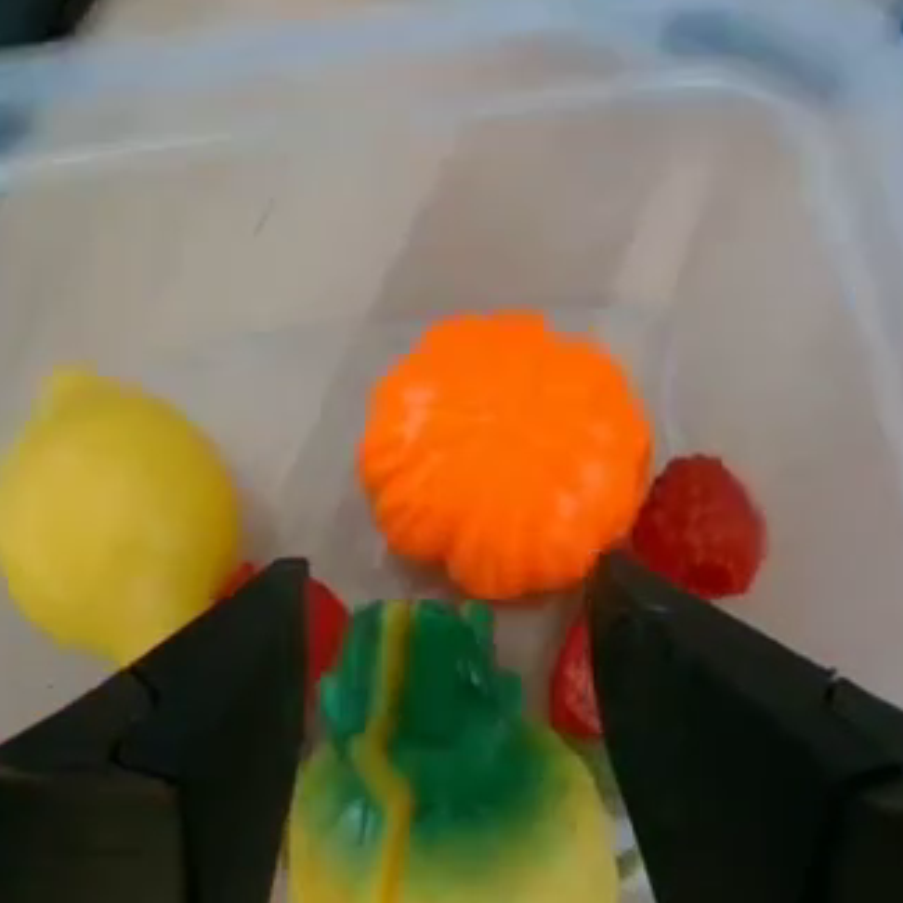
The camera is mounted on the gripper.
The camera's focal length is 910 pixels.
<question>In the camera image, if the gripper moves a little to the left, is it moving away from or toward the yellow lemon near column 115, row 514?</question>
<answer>toward</answer>
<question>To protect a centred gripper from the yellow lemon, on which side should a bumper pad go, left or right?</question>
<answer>left</answer>
